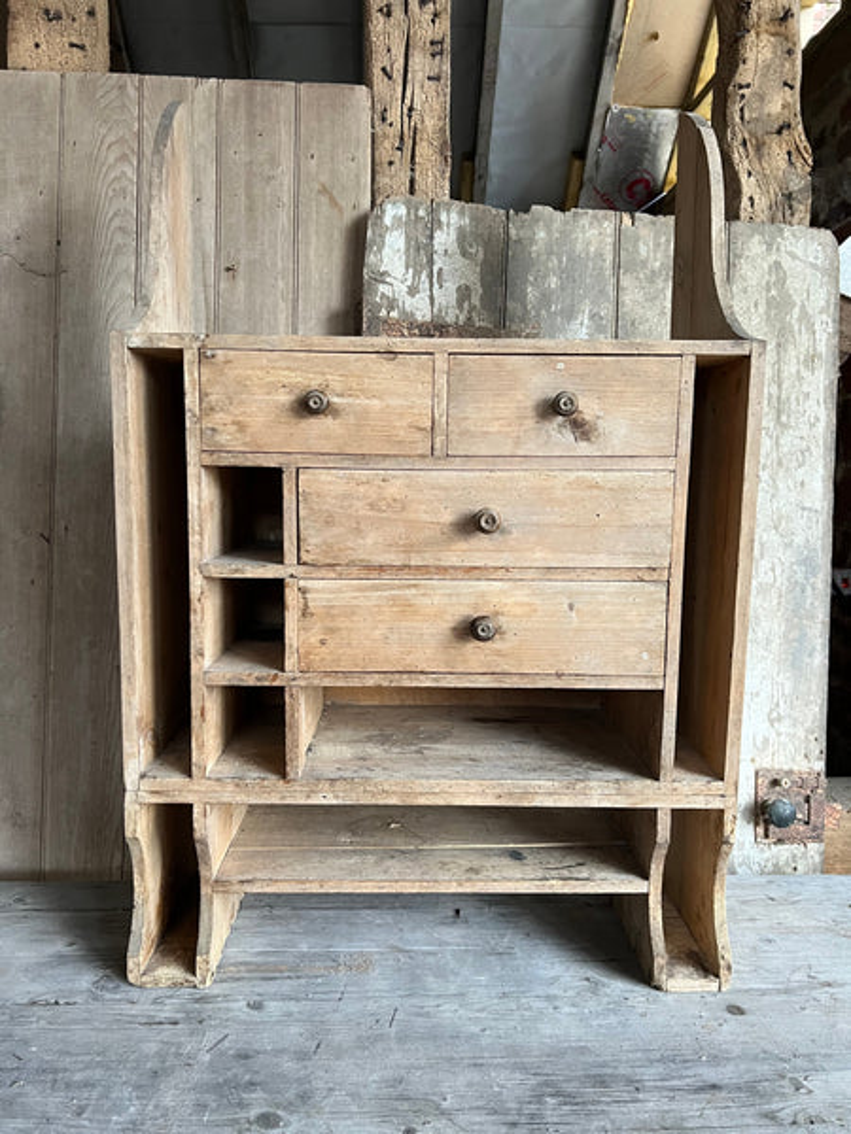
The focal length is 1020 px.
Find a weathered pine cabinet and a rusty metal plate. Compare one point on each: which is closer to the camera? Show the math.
Weathered pine cabinet: pixel (439, 611), depth ~ 89.4 cm
Rusty metal plate: pixel (798, 798), depth ~ 113.3 cm
Depths: 89.4 < 113.3
Closer: weathered pine cabinet
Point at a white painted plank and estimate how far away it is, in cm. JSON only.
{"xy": [787, 513], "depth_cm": 113.2}
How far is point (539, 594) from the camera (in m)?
0.89
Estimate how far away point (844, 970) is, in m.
0.96
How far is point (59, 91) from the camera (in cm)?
110.6
